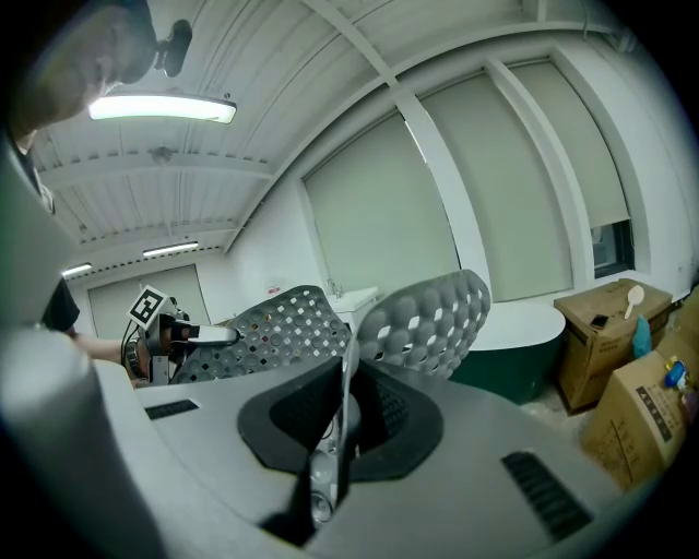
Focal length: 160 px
Give the depth of the spot at x=308, y=145 relative to the camera. Give it in feet. Number only.

6.0

What's the z-distance of the spot at x=342, y=261 from the camera? Give it in feet. Number only.

6.8

What is the depth value of the spot at x=331, y=219? Give it in feet. Number only.

6.8

